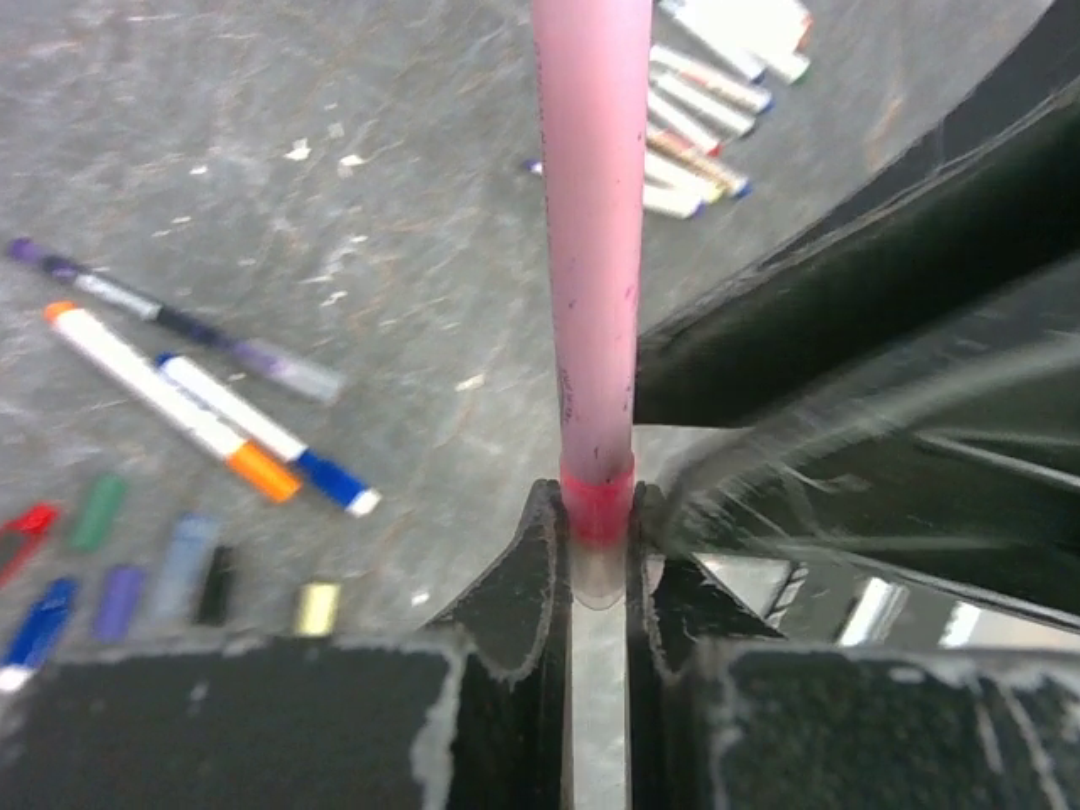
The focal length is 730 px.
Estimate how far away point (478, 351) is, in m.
0.378
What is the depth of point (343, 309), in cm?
35.4
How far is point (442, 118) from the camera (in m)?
0.395
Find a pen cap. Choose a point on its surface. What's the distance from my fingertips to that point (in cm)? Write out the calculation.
Where the fingertips would meet: at (602, 498), depth ≈ 14.9 cm
Pen cap: at (102, 505), depth ≈ 29.3 cm
Ahead = object depth - fingertip depth = 29.3 - 14.9 = 14.4 cm
Right of the fingertips ≈ -20.5 cm
Down from the fingertips ≈ 2.1 cm
Distance = √(ahead² + right² + down²) = √(14.4² + (-20.5)² + 2.1²) = 25.1 cm
